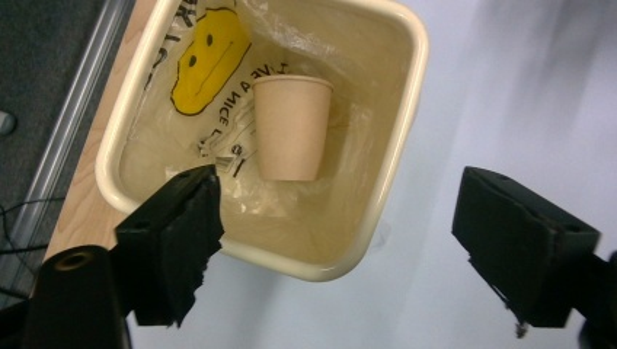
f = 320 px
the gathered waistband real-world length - not in the image
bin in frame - true
